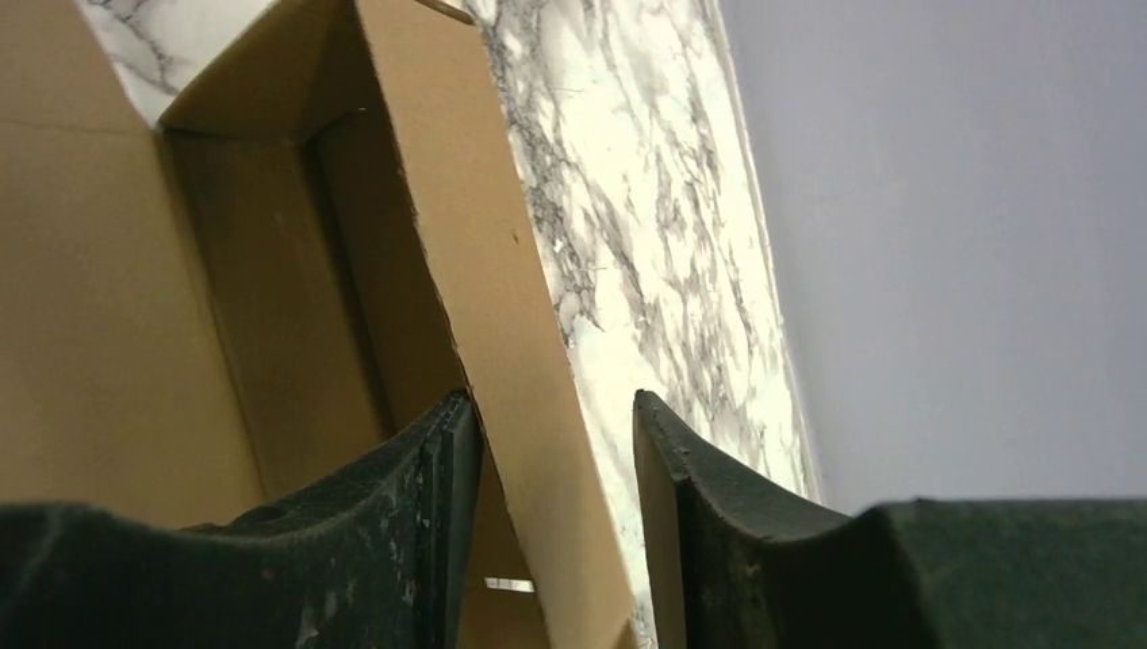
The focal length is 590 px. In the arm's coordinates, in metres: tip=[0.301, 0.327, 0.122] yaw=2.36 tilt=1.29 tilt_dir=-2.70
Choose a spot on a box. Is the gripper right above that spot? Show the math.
Box: pixel (272, 267)
Spot straight below the gripper: (530, 405)
Error right in the image ≈ -0.032 m
Error up in the image ≈ 0.054 m
Image right, in the arm's axes = (cos(yaw), sin(yaw)) = (cos(2.36), sin(2.36)) = (-0.710, 0.704)
Image up, in the arm's axes = (-sin(yaw), cos(yaw)) = (-0.704, -0.710)
Move = error right · image right + error up · image up = -0.032 · (-0.710, 0.704) + 0.054 · (-0.704, -0.710) = (-0.015, -0.061) m
Target = tip + move = (0.301, 0.327) + (-0.015, -0.061) = (0.286, 0.266) m
Length of the move = √((-0.015)² + (-0.061)²) = 0.063 m
Lined up (within 0.02 m)? 0.063 ≥ 0.02, so no
